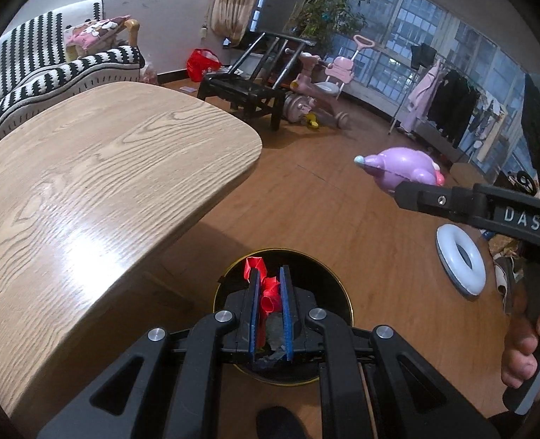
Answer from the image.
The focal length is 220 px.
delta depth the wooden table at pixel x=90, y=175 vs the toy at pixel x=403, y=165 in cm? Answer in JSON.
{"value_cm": 3.8}
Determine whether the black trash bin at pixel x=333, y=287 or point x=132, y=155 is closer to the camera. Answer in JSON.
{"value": "point x=132, y=155"}
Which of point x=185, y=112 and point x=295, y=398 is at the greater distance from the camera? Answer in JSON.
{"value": "point x=295, y=398"}
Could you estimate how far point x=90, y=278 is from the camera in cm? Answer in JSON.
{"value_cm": 10.7}
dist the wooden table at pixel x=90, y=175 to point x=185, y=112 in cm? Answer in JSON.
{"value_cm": 17.9}
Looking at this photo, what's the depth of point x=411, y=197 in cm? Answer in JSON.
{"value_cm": 11.6}
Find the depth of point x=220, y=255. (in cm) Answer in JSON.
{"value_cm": 63.6}
